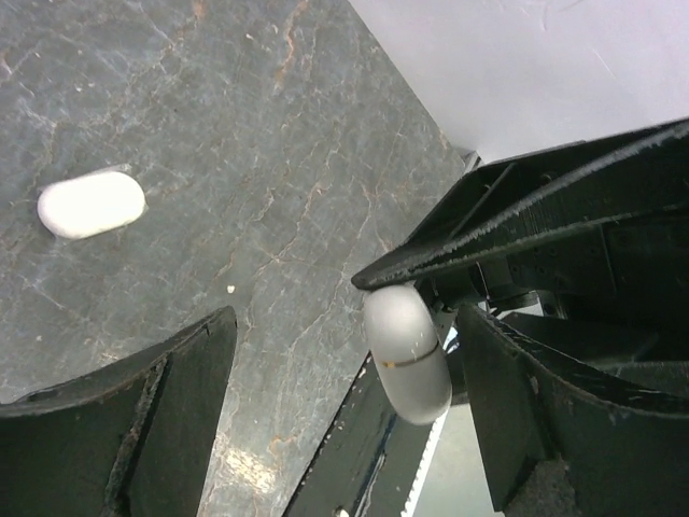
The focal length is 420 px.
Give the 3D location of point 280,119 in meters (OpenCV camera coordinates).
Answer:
(-0.076, -0.152, 0.454)

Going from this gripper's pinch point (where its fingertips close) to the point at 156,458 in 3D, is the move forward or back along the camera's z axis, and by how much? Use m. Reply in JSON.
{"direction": "back", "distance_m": 0.061}

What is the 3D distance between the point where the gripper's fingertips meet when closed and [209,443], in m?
0.06

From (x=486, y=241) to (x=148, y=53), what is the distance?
1.209 ft

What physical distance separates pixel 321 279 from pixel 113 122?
225 mm

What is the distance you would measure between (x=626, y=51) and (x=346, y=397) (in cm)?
57.1

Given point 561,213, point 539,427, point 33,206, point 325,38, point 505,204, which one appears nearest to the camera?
point 539,427

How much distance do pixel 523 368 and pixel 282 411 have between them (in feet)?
0.98

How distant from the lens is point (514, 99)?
65.0 cm

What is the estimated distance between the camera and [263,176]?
415 mm

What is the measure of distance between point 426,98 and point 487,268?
0.37 metres

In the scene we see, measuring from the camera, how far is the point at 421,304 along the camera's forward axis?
144mm

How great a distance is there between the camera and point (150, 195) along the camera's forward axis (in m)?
0.34

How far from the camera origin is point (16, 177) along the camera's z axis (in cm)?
27.9

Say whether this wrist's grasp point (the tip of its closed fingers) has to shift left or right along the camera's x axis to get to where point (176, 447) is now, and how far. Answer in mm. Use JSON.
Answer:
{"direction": "left", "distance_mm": 39}

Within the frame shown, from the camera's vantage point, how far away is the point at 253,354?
1.160ft

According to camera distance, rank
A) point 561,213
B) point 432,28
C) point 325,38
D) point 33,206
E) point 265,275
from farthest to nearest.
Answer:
1. point 432,28
2. point 325,38
3. point 265,275
4. point 33,206
5. point 561,213

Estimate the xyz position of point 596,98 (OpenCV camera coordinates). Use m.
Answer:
(0.357, -0.234, 0.606)

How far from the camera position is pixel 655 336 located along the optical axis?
0.477ft

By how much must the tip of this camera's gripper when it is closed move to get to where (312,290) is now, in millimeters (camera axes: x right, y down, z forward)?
(-36, 11, 266)

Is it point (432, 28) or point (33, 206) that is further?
point (432, 28)

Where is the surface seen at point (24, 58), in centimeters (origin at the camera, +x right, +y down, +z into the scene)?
(-23.7, -14.6, 30.3)

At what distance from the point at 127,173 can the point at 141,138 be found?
0.04 meters

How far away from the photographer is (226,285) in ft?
1.17

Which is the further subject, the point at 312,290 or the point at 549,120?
the point at 549,120

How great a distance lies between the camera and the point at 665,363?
132mm
